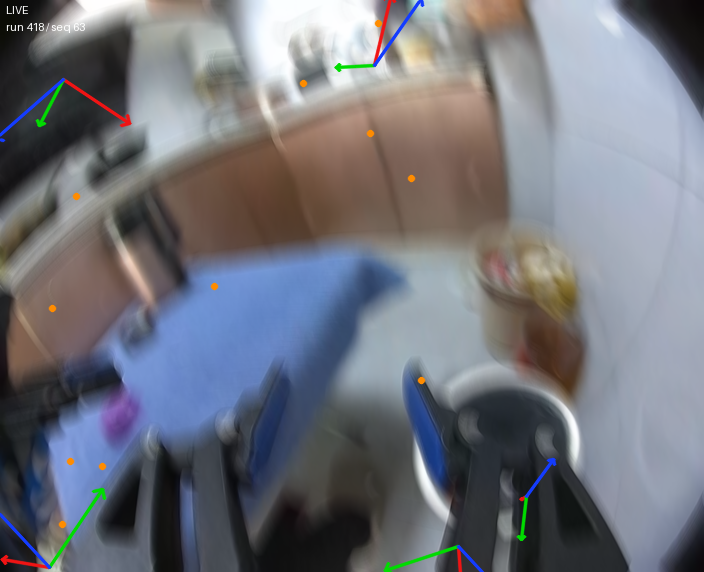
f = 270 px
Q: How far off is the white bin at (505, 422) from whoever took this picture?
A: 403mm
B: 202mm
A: A: 403mm
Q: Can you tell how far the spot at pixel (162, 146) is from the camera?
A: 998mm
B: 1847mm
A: A: 998mm
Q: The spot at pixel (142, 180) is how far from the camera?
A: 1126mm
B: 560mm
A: B: 560mm
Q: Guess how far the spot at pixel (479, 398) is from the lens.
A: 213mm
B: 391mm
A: B: 391mm
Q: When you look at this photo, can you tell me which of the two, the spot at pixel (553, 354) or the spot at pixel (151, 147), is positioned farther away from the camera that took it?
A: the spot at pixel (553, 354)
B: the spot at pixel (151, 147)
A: B: the spot at pixel (151, 147)
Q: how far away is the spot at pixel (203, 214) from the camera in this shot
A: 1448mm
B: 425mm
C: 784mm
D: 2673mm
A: C: 784mm
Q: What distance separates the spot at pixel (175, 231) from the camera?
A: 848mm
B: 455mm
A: B: 455mm
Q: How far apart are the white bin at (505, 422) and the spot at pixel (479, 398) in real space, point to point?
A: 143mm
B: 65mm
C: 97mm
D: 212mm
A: C: 97mm
